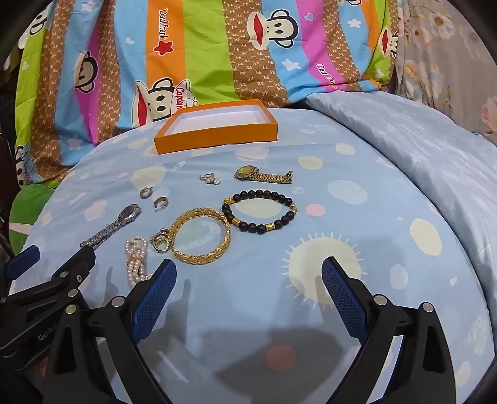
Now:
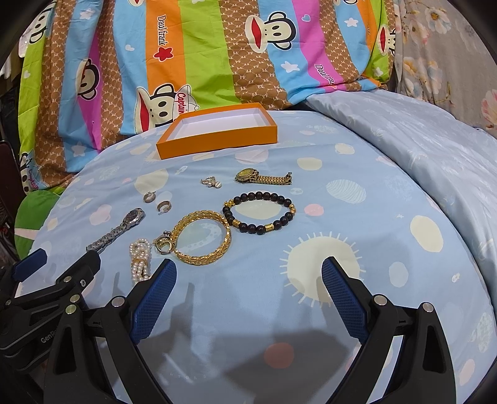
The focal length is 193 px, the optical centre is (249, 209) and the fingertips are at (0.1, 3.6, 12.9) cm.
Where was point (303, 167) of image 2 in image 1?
[304, 166]
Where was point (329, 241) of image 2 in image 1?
[330, 242]
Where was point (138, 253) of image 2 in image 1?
[134, 251]
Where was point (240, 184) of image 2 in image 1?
[239, 182]
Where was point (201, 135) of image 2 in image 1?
[199, 131]
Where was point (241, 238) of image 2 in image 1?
[241, 237]
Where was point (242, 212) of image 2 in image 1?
[242, 210]
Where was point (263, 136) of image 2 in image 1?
[263, 133]
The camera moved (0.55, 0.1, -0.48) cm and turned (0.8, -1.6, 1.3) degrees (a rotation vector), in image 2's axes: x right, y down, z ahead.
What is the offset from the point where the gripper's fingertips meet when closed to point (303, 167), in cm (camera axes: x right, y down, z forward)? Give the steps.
In image 1: (304, 166)
Lens distortion: small
Without the rotation = (304, 166) rotated by (-0.8, 1.6, -1.3) degrees = (309, 167)
Parallax in x = 309 - 303 = 6 px, too small to triangulate
Depth by eye: about 24.8 cm
Right of the camera: about 7.3 cm
Down from the camera: about -5.6 cm
From the fingertips = (right, down, depth) - fingertips = (7.3, -5.6, 24.8) - (0.1, 3.6, 12.9) = (7.2, -9.2, 11.9) cm
Between the fingers? no
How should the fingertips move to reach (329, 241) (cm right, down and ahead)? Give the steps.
In image 1: (330, 242)
Lens distortion: small
Without the rotation = (330, 242) rotated by (-0.8, 1.6, -1.3) degrees = (337, 243)
Parallax in x = 337 - 329 = 8 px, too small to triangulate
Depth by eye: about 15.8 cm
Right of the camera: about 7.0 cm
Down from the camera: about 2.9 cm
From the fingertips = (right, down, depth) - fingertips = (7.0, 2.9, 15.8) - (0.1, 3.6, 12.9) = (6.9, -0.7, 2.9) cm
Between the fingers? no
